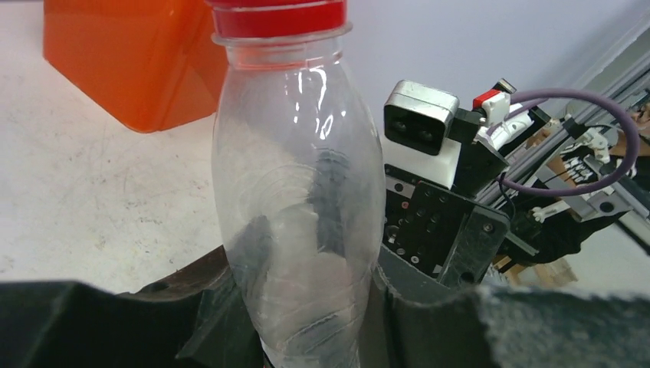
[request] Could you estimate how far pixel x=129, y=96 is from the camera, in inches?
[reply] 20.2 in
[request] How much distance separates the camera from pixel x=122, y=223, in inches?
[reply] 16.6 in
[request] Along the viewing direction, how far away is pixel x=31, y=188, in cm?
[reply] 38.8 cm
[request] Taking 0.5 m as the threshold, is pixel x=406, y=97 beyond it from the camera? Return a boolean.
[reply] false
